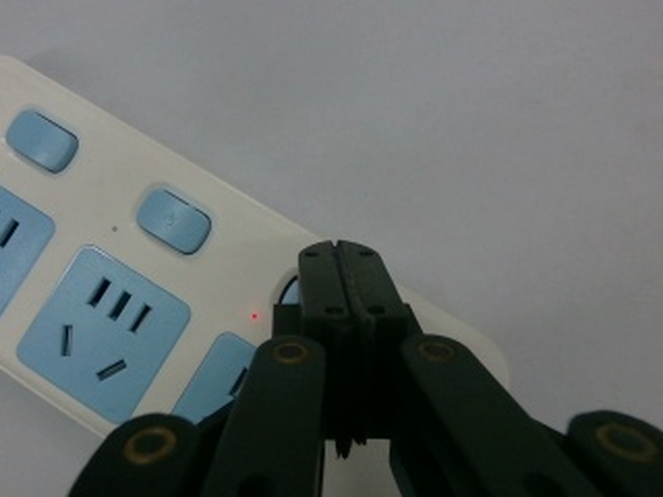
distance from camera to the red light seen at (255, 315)?
The distance between the camera and the red light seen at (255, 315) comes out to 10.9cm.
distance from camera to the white table seen at (533, 133)?
The distance between the camera and the white table seen at (533, 133) comes out to 14.7cm.
distance from camera to pixel (485, 145)?
The distance between the camera and pixel (485, 145) comes out to 14.6cm.
distance from camera to the white power strip seen at (119, 301)?
The distance between the camera and the white power strip seen at (119, 301) comes out to 10.8cm.
distance from camera to pixel (525, 266)?
The distance between the camera and pixel (525, 266) comes out to 14.3cm.
distance from camera to pixel (485, 48)?
The distance between the camera and pixel (485, 48) comes out to 15.0cm.
Which is closest to the camera between pixel (456, 336) and pixel (413, 444)?
Between pixel (456, 336) and pixel (413, 444), the lens is nearest to pixel (413, 444).
